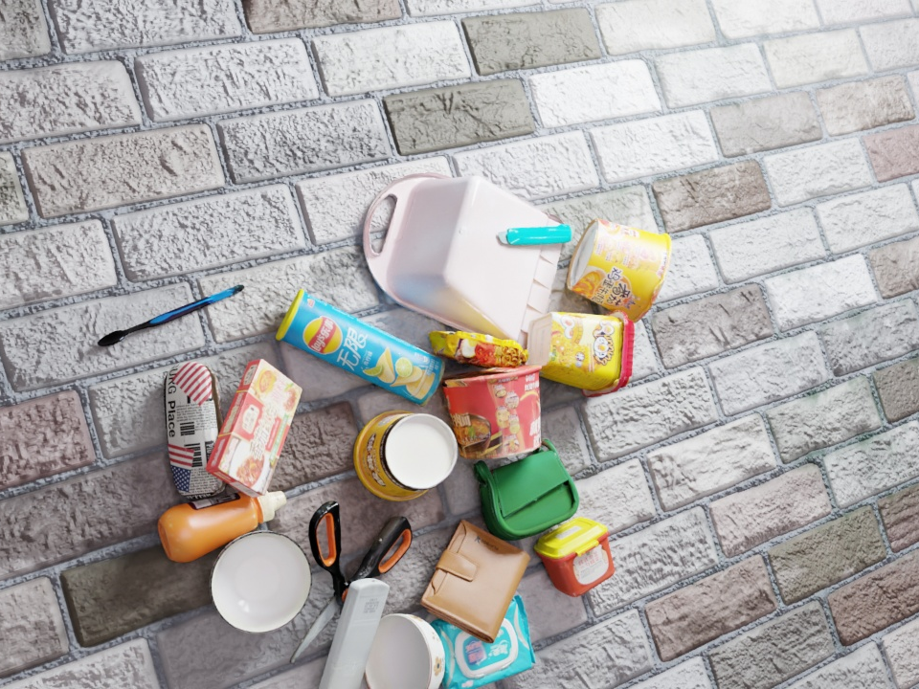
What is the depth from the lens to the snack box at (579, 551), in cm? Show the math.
Opposite edges: (545, 568), (608, 534)
Physical size parallel to the image plane ≈ 9.8 cm
Size in the image = √((608 − 545)² + (568 − 534)²) = 72 px
Focal length ≈ 880 px
Distance from the camera = focal length × physical size ÷ size in the image = 880 × 9.8 ÷ 72 = 119.8 cm
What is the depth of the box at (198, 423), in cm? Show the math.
Opposite edges: (188, 361), (198, 500)
Physical size parallel to the image plane ≈ 16.5 cm
Size in the image = √((198 − 188)² + (500 − 361)²) = 139 px
Distance from the camera = focal length × physical size ÷ size in the image = 880 × 16.5 ÷ 139 = 104.5 cm
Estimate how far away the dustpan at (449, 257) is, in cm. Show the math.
Opposite edges: (362, 250), (560, 250)
Physical size parallel to the image plane ≈ 28.0 cm
Size in the image = 560 − 362 = 198 px
Distance from the camera = focal length × physical size ÷ size in the image = 880 × 28.0 ÷ 198 = 124.4 cm
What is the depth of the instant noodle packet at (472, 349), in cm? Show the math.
Opposite edges: (430, 343), (527, 356)
Physical size parallel to the image plane ≈ 12.9 cm
Size in the image = √((527 − 430)² + (356 − 343)²) = 98 px
Distance from the camera = focal length × physical size ÷ size in the image = 880 × 12.9 ÷ 98 = 115.8 cm
